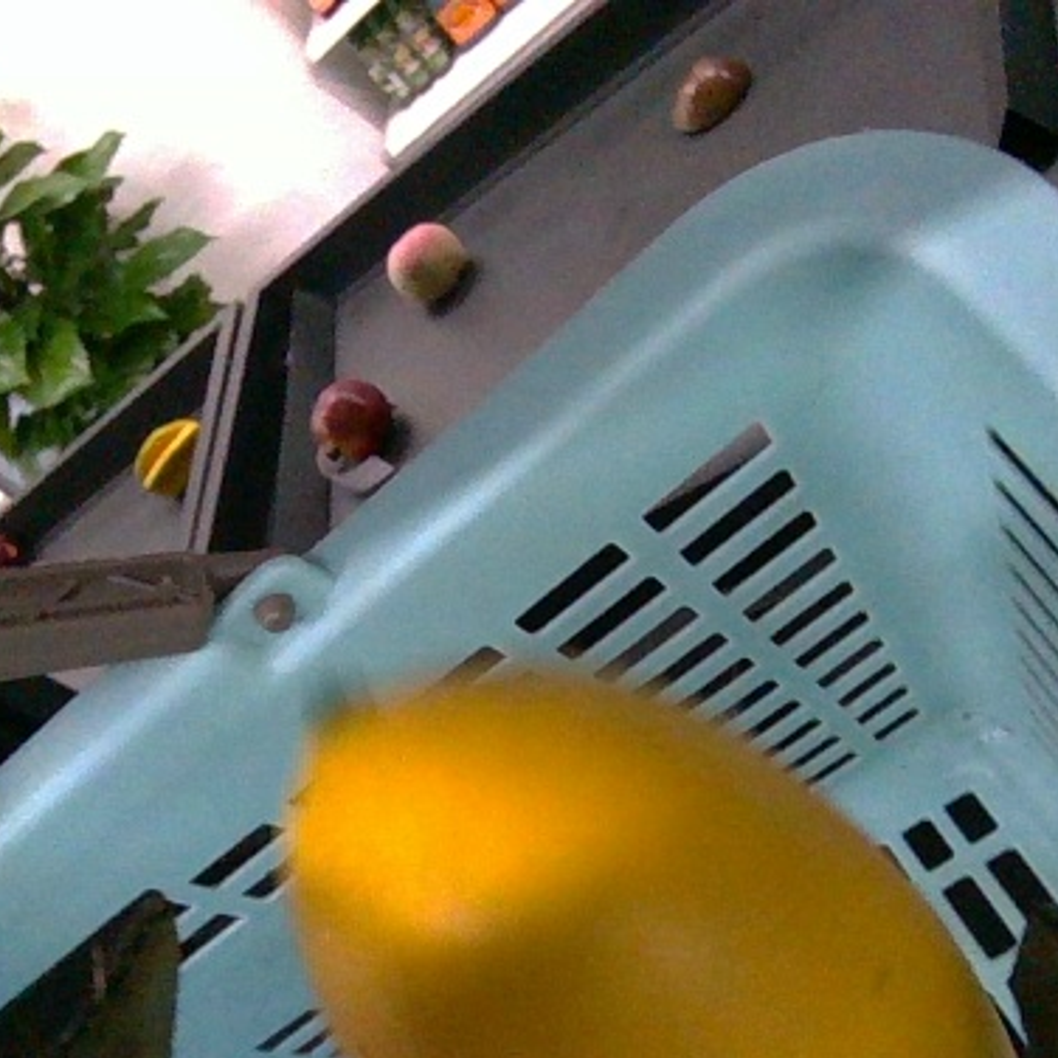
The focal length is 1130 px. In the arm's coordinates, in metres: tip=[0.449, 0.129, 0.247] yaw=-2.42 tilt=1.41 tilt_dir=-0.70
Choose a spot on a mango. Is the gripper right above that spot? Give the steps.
Mango: pixel (645, 986)
Going straight down, the gripper lands at: (592, 940)
Gap right in the picture ~ 0.005 m
Gap up in the picture ~ -0.007 m
Picture right, in the arm's axes = (cos(yaw), sin(yaw)) = (cos(-2.42), sin(-2.42)) = (-0.751, -0.661)
Picture up, in the arm's axes = (-sin(yaw), cos(yaw)) = (0.661, -0.751)
Move = gap right * picture right + gap up * picture up = 0.005 * (-0.751, -0.661) + (-0.007) * (0.661, -0.751) = (-0.008, 0.002) m
New position = tip + move = (0.449, 0.129) + (-0.008, 0.002) = (0.441, 0.131) m
Length of the move = sqrt((-0.008)**2 + 0.002**2) = 0.008 m
Lined up (within 0.02 m)? 0.008 < 0.02, so yes
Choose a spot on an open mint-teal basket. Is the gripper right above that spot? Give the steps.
Open mint-teal basket: pixel (927, 370)
Going straight down, the gripper lands at: (592, 940)
Gap right in the picture ~ 0.046 m
Gap up in the picture ~ 0.101 m
Picture right, in the arm's axes = (cos(yaw), sin(yaw)) = (cos(-2.42), sin(-2.42)) = (-0.751, -0.661)
Picture up, in the arm's axes = (-sin(yaw), cos(yaw)) = (0.661, -0.751)
Move = gap right * picture right + gap up * picture up = 0.046 * (-0.751, -0.661) + 0.101 * (0.661, -0.751) = (0.032, -0.106) m
New position = tip + move = (0.449, 0.129) + (0.032, -0.106) = (0.481, 0.023) m
Length of the move = sqrt(0.032**2 + (-0.106)**2) = 0.111 m
Lined up (within 0.02 m)? 0.111 >= 0.02, so no
